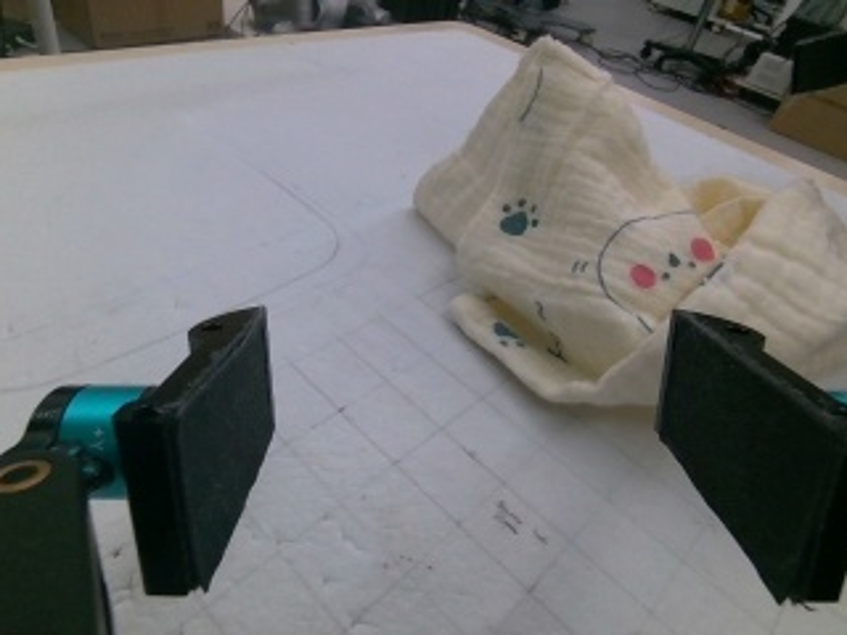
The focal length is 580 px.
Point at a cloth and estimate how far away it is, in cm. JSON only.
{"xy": [594, 247], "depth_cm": 18.5}
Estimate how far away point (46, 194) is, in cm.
22.9
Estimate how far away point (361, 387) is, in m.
0.181
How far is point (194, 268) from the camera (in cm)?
21.0
